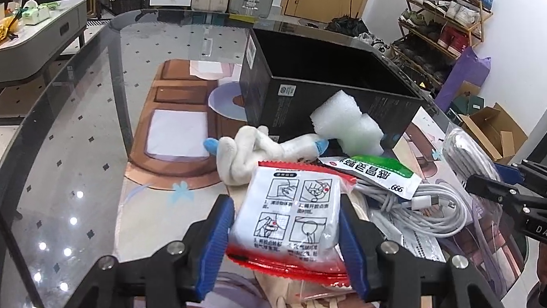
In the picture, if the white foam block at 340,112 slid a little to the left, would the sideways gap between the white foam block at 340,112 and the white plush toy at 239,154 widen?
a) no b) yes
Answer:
a
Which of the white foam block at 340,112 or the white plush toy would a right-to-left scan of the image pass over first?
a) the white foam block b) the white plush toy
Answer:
a
